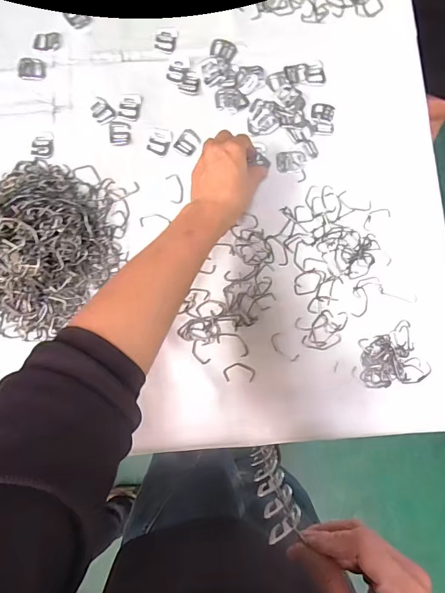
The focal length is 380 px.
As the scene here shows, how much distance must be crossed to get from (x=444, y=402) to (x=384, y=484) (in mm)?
859

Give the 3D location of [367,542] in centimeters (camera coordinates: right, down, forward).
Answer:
(9.8, 16.6, 25.6)

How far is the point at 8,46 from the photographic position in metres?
0.491

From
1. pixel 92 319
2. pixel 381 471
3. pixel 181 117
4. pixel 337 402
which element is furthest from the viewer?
pixel 381 471

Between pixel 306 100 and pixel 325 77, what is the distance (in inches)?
1.74

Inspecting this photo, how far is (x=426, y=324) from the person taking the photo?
44.4cm

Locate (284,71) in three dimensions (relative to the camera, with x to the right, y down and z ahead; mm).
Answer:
(79, -285, 482)

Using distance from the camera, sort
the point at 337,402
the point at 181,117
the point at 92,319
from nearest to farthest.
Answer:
the point at 92,319
the point at 337,402
the point at 181,117

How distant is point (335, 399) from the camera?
1.428 ft

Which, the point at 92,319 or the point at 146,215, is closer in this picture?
the point at 92,319

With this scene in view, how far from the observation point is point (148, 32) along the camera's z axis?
496 mm

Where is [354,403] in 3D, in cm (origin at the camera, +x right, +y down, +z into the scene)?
(15.0, 12.2, 43.3)

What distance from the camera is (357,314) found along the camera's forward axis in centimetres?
44.6

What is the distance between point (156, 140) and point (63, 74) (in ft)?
0.499

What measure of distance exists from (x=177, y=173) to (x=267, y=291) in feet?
0.598

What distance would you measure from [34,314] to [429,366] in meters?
0.453

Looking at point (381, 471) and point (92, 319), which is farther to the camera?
point (381, 471)

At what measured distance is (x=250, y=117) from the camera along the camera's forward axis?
47.5 centimetres

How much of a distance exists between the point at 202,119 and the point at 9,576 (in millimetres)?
473

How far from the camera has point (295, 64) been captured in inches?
18.88

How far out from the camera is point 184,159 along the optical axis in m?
0.472

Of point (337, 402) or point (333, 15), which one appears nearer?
point (337, 402)

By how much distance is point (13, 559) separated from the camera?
14.8 cm
